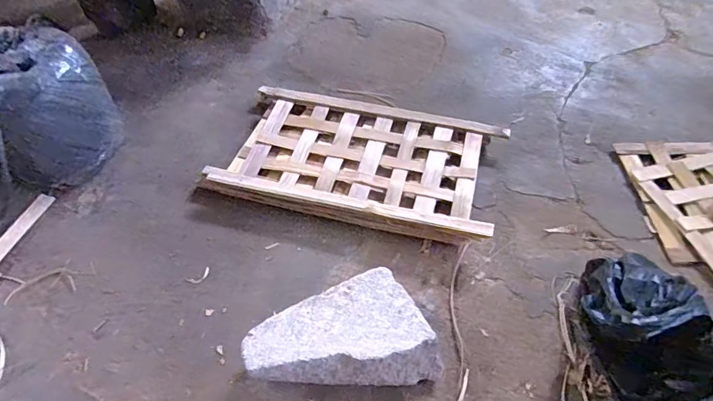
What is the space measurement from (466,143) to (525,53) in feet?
1.151

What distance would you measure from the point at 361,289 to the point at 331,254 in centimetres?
11.4

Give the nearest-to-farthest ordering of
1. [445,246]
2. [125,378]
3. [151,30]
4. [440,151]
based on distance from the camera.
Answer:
[125,378]
[445,246]
[440,151]
[151,30]

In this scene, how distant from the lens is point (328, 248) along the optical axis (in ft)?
2.110

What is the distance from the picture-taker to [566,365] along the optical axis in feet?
1.758

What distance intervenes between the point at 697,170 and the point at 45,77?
0.967 m

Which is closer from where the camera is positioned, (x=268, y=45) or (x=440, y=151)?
(x=440, y=151)

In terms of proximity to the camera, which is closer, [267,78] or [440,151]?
[440,151]

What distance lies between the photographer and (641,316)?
42.1 centimetres

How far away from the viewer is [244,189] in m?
0.675

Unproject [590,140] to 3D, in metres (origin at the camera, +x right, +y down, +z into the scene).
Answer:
(0.396, -0.102, 0.762)

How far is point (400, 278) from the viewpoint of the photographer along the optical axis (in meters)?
0.616

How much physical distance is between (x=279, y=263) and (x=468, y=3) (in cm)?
79.7

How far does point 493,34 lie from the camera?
0.982m

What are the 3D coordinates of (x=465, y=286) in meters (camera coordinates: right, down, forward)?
(0.147, 0.115, 0.607)

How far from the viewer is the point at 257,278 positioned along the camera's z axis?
626mm

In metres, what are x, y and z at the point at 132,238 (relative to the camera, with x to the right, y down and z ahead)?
(-0.333, 0.057, 0.671)

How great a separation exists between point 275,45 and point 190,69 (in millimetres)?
183

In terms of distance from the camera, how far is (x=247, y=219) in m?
0.669

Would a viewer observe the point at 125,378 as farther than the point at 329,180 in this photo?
No

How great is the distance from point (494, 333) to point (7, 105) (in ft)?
2.286

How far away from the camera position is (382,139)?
28.69 inches

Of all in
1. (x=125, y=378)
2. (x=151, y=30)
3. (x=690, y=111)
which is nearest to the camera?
(x=125, y=378)
